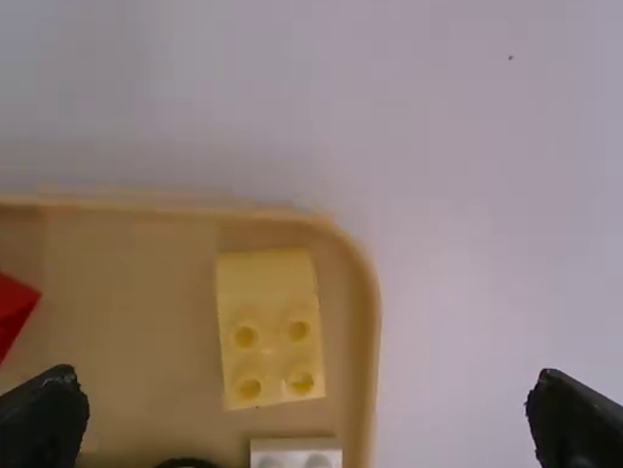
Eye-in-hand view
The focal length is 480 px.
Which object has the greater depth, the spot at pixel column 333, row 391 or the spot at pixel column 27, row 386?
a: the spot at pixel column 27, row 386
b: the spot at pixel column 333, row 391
b
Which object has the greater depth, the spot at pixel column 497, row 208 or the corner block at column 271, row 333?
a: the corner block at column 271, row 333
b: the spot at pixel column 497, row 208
b
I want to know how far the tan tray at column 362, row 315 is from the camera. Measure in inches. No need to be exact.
7 inches.
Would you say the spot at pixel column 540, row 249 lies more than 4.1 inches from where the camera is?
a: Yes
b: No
a
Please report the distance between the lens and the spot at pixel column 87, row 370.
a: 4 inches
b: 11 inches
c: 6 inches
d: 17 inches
c
